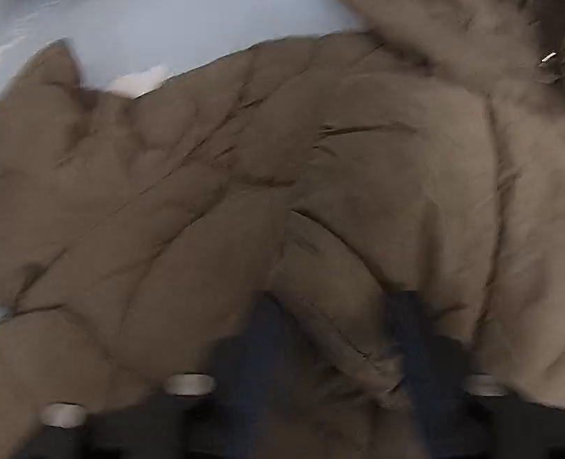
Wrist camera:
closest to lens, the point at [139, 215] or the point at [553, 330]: the point at [553, 330]
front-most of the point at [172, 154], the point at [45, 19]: the point at [172, 154]
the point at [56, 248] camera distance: 8 in
